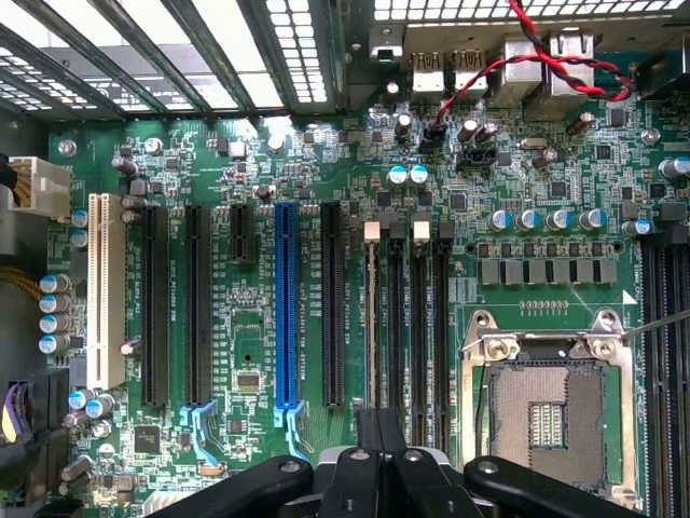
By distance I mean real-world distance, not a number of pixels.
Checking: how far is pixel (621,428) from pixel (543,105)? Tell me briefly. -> roughly 5.8 inches
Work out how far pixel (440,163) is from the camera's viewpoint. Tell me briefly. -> 7.7 inches from the camera.
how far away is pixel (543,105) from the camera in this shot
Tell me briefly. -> 6.9 inches from the camera.
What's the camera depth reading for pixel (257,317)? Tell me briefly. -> The depth is 7.7 inches.
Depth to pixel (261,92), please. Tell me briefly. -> About 7.0 inches from the camera.
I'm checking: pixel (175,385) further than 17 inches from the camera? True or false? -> false
